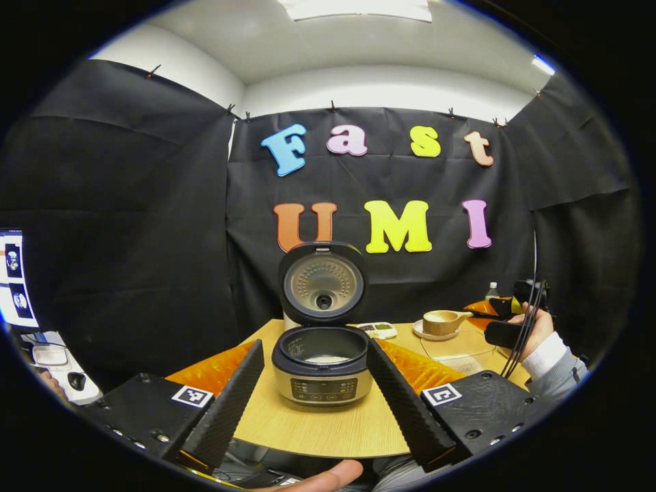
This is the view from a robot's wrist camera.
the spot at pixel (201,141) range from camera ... 0.82 m
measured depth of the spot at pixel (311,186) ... 1.03 m
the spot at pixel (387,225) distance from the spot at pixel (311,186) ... 0.42 m
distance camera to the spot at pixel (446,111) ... 0.99 m
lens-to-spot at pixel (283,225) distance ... 1.03 m
